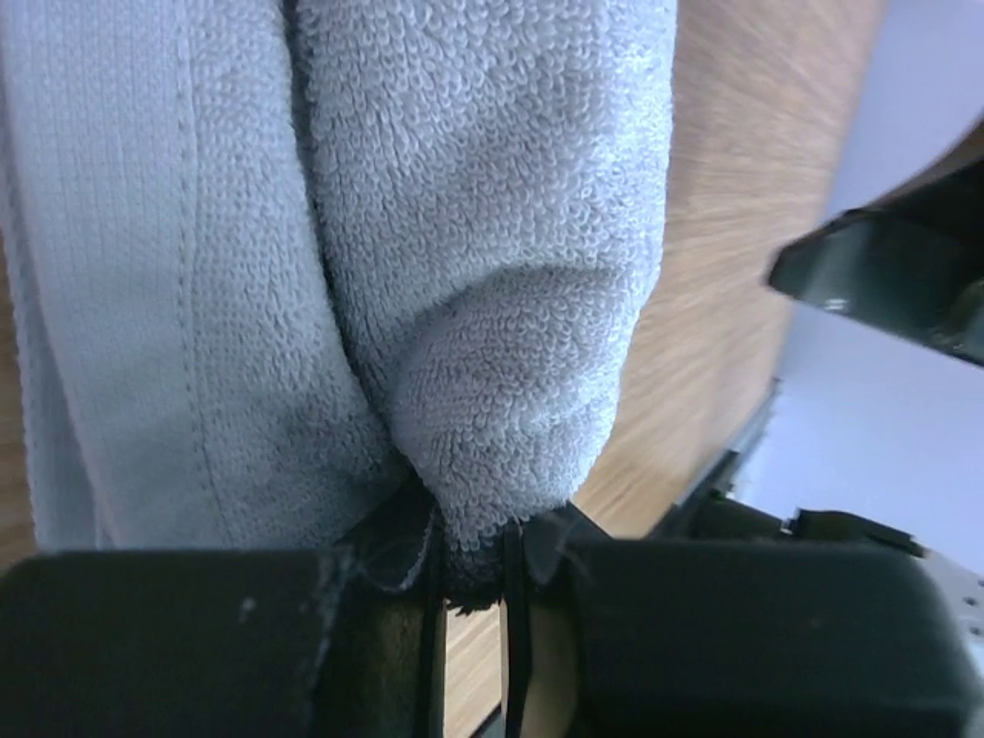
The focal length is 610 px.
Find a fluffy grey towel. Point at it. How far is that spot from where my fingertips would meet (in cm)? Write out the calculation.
Where the fingertips would meet: at (479, 446), depth: about 14.9 cm
Fluffy grey towel: at (312, 295), depth: about 8.5 cm
Ahead = object depth - fingertip depth = 8.5 - 14.9 = -6.4 cm
Right of the fingertips: about -2.2 cm
Down from the fingertips: about -2.9 cm
Total distance = sqrt(ahead^2 + right^2 + down^2) = sqrt((-6.4)^2 + (-2.2)^2 + (-2.9)^2) = 7.4 cm
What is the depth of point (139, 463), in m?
0.082
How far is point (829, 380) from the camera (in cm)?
69.7
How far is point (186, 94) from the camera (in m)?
0.067
